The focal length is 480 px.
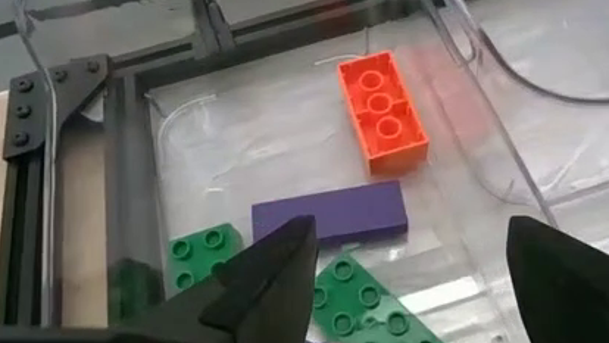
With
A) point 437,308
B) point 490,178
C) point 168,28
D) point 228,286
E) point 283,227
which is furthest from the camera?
point 168,28

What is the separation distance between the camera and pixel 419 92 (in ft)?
0.925

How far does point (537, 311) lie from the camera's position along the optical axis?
8.6 centimetres

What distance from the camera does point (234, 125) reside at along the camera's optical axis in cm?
29.4

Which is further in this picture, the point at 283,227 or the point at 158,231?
the point at 158,231

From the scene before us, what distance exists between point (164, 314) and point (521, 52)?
280 millimetres

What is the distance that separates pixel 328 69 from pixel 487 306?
0.552ft

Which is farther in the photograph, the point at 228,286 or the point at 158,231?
the point at 158,231

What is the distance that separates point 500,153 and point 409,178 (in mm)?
53

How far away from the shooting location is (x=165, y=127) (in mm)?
303

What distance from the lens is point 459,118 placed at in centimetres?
26.9

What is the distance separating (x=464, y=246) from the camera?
0.236 metres

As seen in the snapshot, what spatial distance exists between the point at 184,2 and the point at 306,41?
8.6 centimetres

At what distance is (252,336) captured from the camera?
69 millimetres

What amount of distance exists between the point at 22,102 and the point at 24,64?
1.581 m

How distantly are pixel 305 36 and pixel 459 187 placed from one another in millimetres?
140

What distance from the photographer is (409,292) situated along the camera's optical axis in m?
0.232

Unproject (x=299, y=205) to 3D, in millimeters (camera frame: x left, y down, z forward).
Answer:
(2, 17, 243)

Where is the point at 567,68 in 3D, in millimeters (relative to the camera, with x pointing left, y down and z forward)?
(-159, -62, 270)

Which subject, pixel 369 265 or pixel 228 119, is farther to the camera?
pixel 228 119

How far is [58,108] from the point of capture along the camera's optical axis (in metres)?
0.297

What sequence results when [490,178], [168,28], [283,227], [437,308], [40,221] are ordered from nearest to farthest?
[283,227]
[437,308]
[490,178]
[40,221]
[168,28]

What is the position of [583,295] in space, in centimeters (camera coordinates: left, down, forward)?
(-4.3, 1.9, 7.0)
